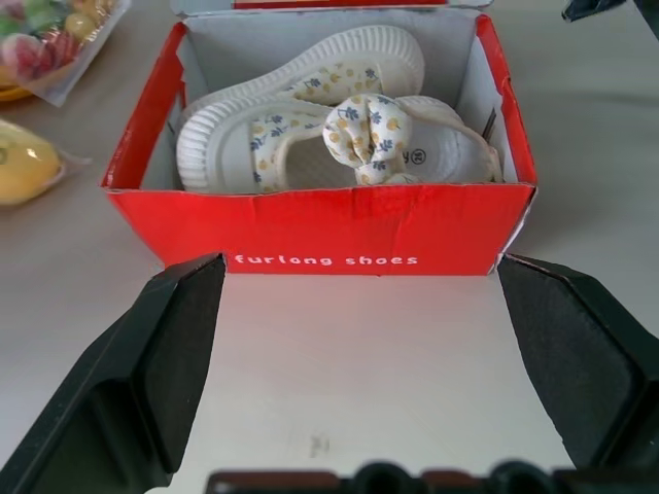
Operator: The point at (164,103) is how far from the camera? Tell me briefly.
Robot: The z-distance from the camera to the point at (164,103) is 22 centimetres.
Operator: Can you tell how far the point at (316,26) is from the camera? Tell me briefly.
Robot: From the viewpoint of this photo, the point at (316,26) is 24 centimetres away.
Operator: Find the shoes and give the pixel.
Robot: (310,114)
